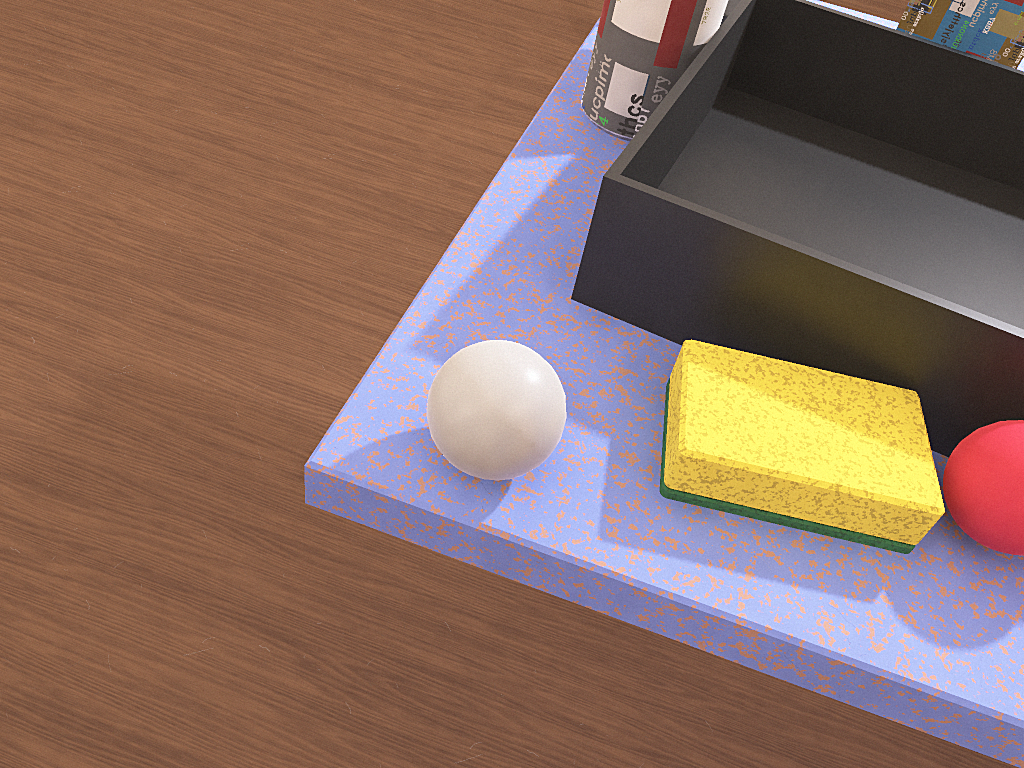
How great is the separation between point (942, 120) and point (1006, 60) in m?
0.066

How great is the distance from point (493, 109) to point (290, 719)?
1.559 m

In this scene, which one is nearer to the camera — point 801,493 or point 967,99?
point 801,493

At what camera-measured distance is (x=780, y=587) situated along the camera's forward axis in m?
0.352

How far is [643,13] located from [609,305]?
0.639 feet

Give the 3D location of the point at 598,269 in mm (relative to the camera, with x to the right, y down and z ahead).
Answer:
(43, -57, 438)

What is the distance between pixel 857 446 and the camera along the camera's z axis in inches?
14.54

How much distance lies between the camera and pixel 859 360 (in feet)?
1.335

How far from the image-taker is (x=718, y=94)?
63.0cm

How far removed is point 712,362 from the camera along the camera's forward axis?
0.392 metres

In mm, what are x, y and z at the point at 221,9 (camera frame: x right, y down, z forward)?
(-764, -985, 2308)

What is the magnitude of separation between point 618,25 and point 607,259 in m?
0.189

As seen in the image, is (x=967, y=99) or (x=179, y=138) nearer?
(x=967, y=99)

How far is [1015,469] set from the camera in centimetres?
34.9

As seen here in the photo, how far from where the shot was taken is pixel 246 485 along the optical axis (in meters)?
1.287

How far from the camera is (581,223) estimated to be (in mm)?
507

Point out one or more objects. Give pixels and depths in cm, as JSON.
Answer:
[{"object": "ball", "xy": [496, 410], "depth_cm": 32.8}]
